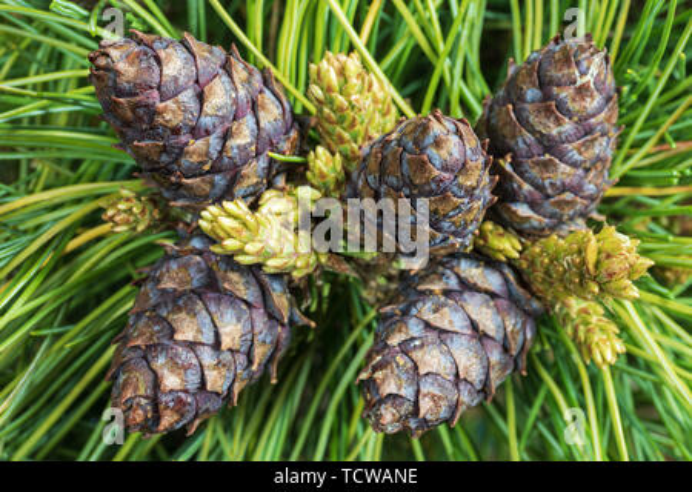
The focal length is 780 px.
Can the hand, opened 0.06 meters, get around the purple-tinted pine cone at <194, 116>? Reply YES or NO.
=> YES.
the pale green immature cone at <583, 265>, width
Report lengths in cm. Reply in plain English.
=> The span of the pale green immature cone at <583, 265> from edge to edge is 1.4 centimeters.
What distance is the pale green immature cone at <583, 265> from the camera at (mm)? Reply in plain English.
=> The pale green immature cone at <583, 265> sits 164 millimeters from the camera.
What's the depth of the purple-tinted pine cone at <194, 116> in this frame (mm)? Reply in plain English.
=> From the viewpoint of this photo, the purple-tinted pine cone at <194, 116> is 157 millimeters away.
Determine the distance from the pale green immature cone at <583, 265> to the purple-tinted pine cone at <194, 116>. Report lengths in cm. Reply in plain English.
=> A straight line from the pale green immature cone at <583, 265> to the purple-tinted pine cone at <194, 116> would be 8.7 centimeters long.
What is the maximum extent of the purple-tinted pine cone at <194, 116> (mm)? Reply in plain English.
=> At full length, the purple-tinted pine cone at <194, 116> measures close to 45 millimeters.
